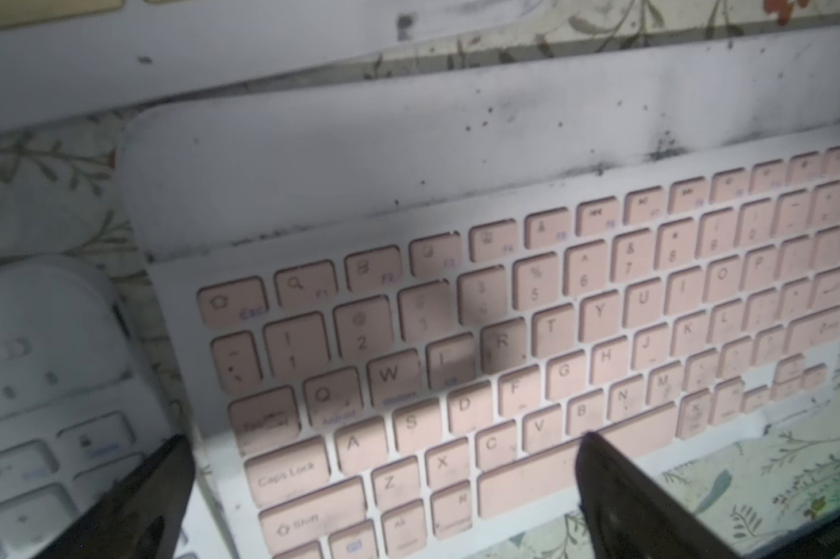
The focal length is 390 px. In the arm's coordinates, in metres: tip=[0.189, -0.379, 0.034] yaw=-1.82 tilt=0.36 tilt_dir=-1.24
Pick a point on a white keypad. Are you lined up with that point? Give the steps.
White keypad: at (32, 518)
Where the gripper would land: (365, 409)
Gap right in the picture: about -0.084 m
Gap up in the picture: about -0.014 m
Picture right, in the arm's axes = (cos(yaw), sin(yaw)) = (cos(-1.82), sin(-1.82)) = (-0.247, -0.969)
Picture up, in the arm's axes = (-sin(yaw), cos(yaw)) = (0.969, -0.247)
Move = gap right * picture right + gap up * picture up = -0.084 * (-0.247, -0.969) + (-0.014) * (0.969, -0.247) = (0.007, 0.085) m
Target = tip + move = (0.189, -0.379) + (0.007, 0.085) = (0.196, -0.294) m
Distance to move = sqrt(0.007^2 + 0.085^2) = 0.085 m
Lined up (within 0.02 m)? 0.085 >= 0.02, so no
